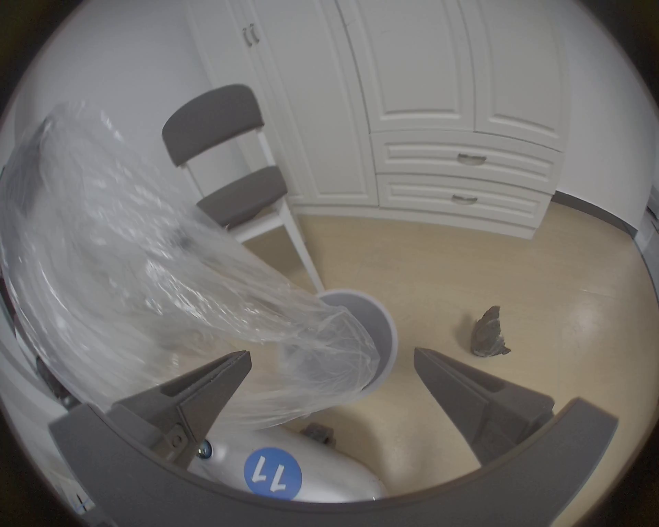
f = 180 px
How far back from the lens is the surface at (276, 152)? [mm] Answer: It's 856 millimetres away.
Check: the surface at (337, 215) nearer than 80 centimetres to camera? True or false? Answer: False
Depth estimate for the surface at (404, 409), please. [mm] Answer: The surface at (404, 409) sits about 366 millimetres away.
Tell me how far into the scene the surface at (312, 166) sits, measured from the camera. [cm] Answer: 84.8 centimetres from the camera.
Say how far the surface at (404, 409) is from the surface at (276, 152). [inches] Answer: Approximately 47.6 inches.
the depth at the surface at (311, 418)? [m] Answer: The camera is 0.403 metres from the surface at (311, 418).
